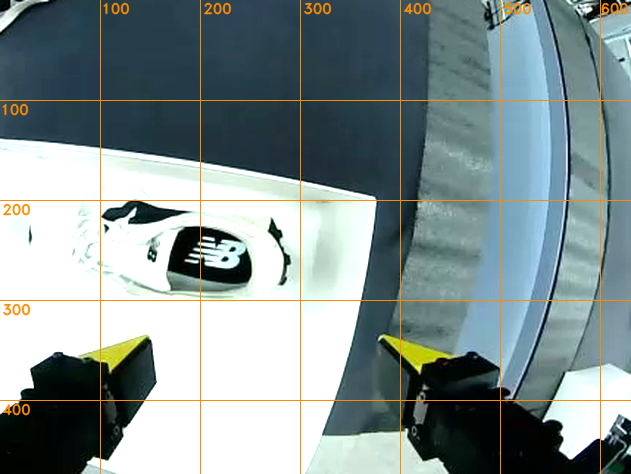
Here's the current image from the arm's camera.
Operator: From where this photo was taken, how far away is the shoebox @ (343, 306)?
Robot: 24.5 cm
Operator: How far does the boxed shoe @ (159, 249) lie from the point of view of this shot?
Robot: 22.6 cm
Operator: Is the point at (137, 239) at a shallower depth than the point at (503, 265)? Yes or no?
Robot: yes
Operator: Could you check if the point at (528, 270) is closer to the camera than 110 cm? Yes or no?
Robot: yes
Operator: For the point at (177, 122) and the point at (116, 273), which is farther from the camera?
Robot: the point at (177, 122)
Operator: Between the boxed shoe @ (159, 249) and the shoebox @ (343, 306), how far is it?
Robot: 15.5 cm
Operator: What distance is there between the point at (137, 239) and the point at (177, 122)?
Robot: 15.7 cm
